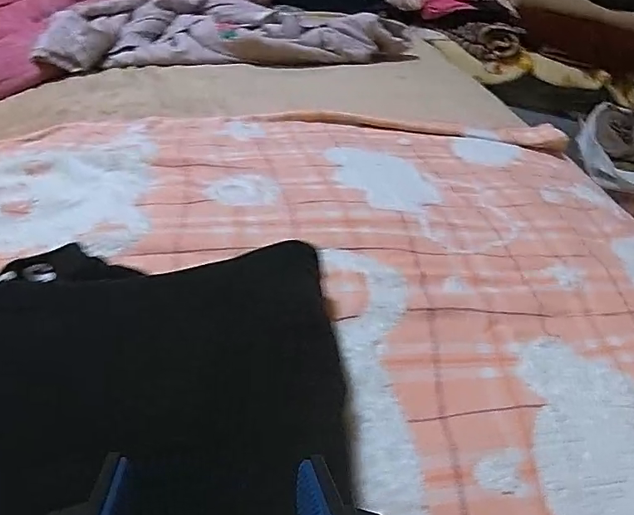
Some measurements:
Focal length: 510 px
Q1. Estimate the camera's range to the surface at (530, 73). Roughly is fine.
A1. 1.38 meters

Q2. Estimate the camera's range to the surface at (475, 135). Roughly is fine.
A2. 0.58 meters

Q3. Estimate the camera's range to the surface at (621, 251). Roughly is fine.
A3. 0.39 meters

Q4. Estimate the camera's range to the surface at (493, 420). Roughly is fine.
A4. 0.23 meters

Q5. Estimate the camera's range to the surface at (203, 213). Roughly is fine.
A5. 0.38 meters

Q6. Estimate the camera's range to the surface at (304, 282). Roughly is fine.
A6. 0.26 meters

